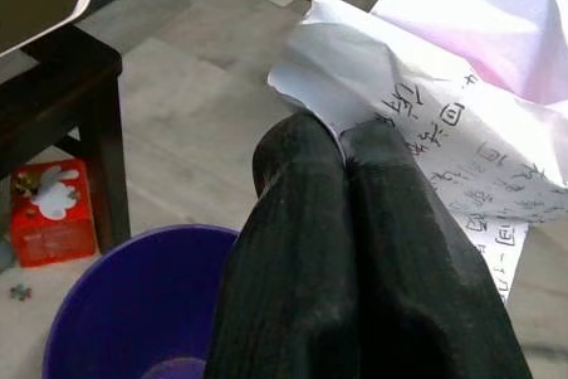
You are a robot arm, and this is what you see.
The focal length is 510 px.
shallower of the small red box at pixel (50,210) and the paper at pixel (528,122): the paper
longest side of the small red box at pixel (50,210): 16 cm
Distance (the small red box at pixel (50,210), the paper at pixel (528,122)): 80 cm
